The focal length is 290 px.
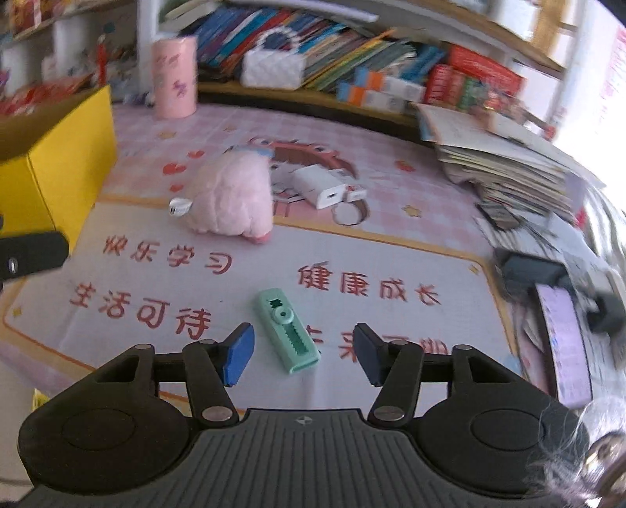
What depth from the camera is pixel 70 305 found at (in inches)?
7.57

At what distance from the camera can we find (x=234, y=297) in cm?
23.1

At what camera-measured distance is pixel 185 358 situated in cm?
8.1

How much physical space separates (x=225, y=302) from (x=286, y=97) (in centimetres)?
48.9

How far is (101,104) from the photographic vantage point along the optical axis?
266mm

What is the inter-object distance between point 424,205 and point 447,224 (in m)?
0.04

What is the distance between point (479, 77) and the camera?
501mm

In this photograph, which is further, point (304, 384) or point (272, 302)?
point (272, 302)

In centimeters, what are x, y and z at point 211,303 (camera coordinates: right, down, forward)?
(-7.1, 3.5, 22.2)

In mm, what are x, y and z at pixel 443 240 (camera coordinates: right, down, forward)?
(173, -23, 326)

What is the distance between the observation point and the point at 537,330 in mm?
237

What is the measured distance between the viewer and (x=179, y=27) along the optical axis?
45.1 cm

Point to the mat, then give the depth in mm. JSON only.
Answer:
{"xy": [243, 281], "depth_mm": 242}

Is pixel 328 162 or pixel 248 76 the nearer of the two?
pixel 328 162

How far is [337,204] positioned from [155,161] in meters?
0.26

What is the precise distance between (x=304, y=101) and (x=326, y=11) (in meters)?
0.22

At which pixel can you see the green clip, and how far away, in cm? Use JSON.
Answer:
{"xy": [288, 331], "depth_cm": 20.2}

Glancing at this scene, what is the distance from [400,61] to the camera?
1.666 feet

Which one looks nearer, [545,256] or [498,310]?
[498,310]
